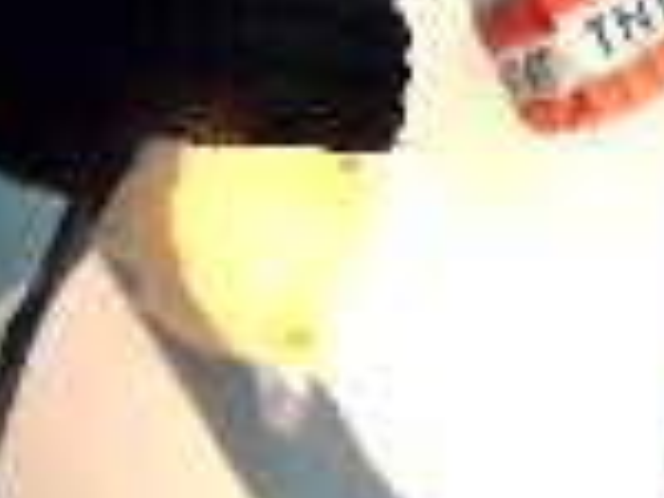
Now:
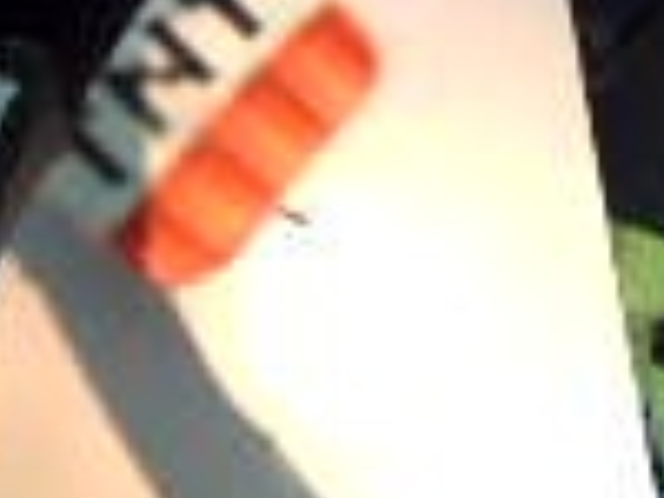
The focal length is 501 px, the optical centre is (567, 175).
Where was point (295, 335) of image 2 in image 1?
[558, 208]
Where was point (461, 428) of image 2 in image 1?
[623, 311]
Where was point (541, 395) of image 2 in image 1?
out of view
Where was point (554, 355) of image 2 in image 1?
out of view
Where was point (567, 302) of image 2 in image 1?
out of view
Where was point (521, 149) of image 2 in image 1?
out of view
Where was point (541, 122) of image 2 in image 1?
out of view
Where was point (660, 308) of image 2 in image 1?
out of view
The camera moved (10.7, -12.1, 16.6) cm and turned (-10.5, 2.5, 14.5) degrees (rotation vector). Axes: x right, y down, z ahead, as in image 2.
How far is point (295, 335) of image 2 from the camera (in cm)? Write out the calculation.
In image 1: (558, 208)
Lens distortion: too large to triangulate
Depth ≈ 22.1 cm
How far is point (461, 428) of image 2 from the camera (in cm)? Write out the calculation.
In image 1: (623, 311)
Lens distortion: too large to triangulate
Depth ≈ 26.7 cm
